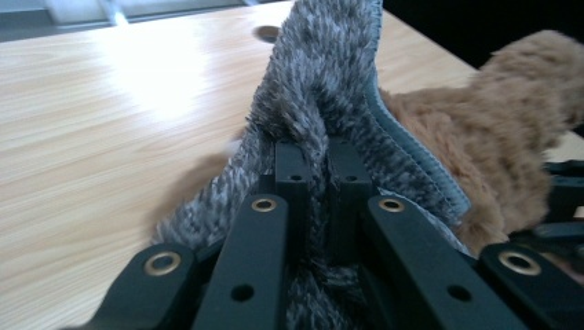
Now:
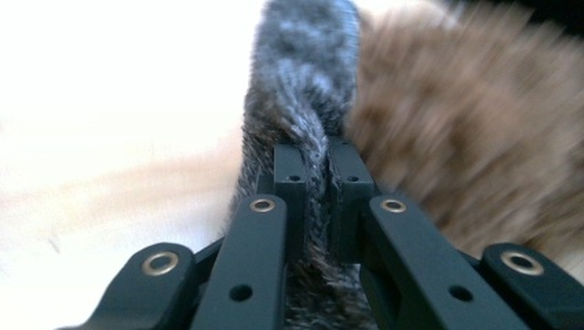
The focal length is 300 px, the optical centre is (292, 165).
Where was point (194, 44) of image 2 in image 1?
[91, 107]
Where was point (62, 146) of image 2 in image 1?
out of view
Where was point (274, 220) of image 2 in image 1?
on the gripper
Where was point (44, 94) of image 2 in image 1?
out of view
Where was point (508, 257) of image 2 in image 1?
on the gripper
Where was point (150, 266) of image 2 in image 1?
on the gripper
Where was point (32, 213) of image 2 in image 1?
out of view
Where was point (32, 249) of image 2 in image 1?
out of view
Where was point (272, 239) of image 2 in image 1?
on the gripper
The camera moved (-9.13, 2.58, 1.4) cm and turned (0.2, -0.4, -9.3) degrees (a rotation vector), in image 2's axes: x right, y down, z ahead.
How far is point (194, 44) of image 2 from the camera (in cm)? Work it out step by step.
Same point in image 1: (91, 107)
Lens distortion: small
Corrected for the turn = (91, 107) rotated by (-0.2, 0.4, 9.3) degrees = (106, 77)
Disparity in x = 106 − 194 = -88 px
Pixels from centre = 106 − 292 = -186 px
Depth = (focal length × move right − pixels from centre × move ahead) ÷ disparity = (300 × (-9.13) − (-186) × 1.4) ÷ (-88) = (-2739 − (-260.4)) ÷ (-88) = -2478.6 ÷ (-88) = 28.2 cm
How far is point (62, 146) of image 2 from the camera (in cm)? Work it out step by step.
Same point in image 1: out of view, so can't triangulate
Depth by eye ≈ 18.3 cm
